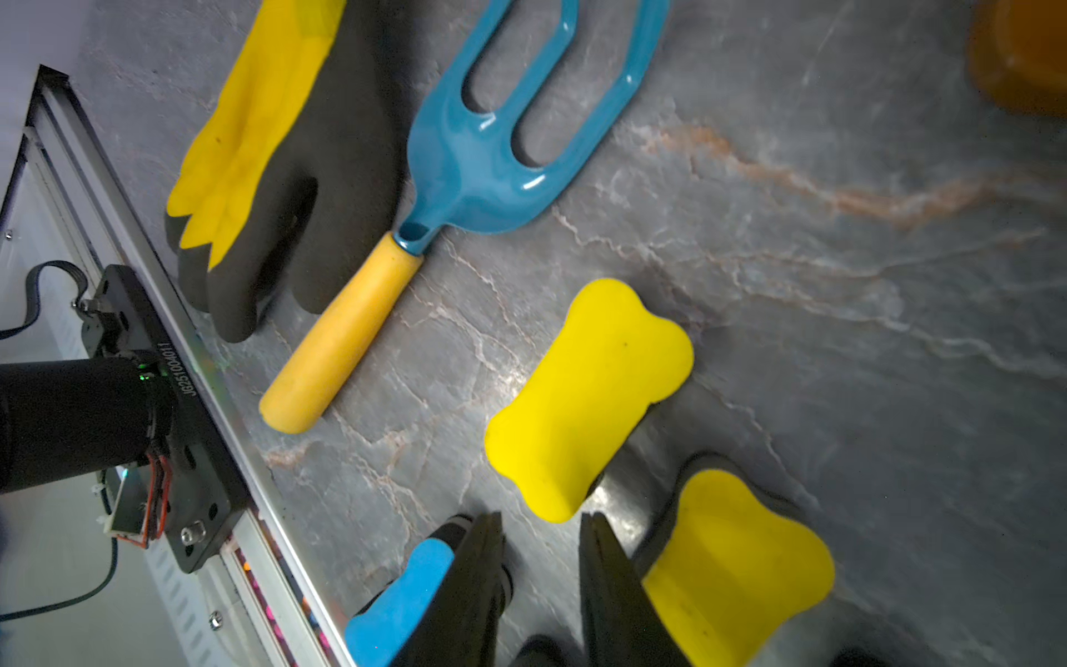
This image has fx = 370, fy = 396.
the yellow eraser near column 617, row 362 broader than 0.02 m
yes
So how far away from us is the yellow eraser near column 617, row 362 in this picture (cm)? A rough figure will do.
11 cm
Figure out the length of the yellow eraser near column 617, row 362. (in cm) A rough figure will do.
6 cm
